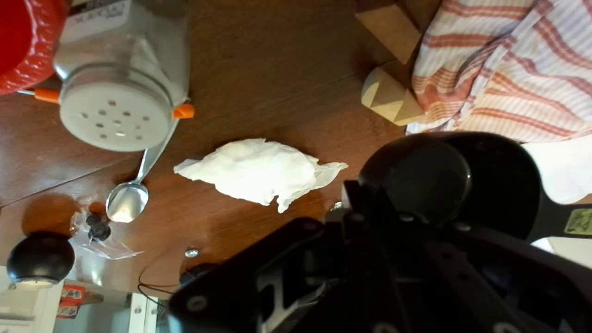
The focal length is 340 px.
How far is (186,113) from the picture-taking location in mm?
270

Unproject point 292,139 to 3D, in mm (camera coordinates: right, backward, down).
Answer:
(-7, -344, -29)

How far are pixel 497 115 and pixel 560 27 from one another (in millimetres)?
121

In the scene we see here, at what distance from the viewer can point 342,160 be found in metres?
0.390

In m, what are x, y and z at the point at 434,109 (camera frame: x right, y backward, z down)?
(0.125, -0.315, -0.054)

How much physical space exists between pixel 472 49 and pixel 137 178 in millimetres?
329

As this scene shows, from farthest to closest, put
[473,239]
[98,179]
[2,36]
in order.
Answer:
[98,179]
[2,36]
[473,239]

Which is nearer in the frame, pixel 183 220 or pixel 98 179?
pixel 98 179

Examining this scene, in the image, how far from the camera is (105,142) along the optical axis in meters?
0.148

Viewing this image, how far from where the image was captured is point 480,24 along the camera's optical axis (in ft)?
0.804

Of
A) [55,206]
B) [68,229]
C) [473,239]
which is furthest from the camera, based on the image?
[68,229]

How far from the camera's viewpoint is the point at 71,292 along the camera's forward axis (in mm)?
1681

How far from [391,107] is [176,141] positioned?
0.651ft

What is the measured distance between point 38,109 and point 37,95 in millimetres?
36

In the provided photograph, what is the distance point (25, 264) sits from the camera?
402 mm

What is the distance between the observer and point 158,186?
1.258 ft

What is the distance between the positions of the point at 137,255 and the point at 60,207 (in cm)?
19.0

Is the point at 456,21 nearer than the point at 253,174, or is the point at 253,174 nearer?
the point at 456,21

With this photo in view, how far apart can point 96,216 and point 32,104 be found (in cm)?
19.3

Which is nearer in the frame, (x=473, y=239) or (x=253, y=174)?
(x=473, y=239)

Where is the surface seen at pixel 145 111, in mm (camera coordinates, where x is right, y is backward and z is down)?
(-61, -136, -23)

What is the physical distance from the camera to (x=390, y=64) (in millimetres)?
274

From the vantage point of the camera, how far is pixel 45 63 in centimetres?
17.5
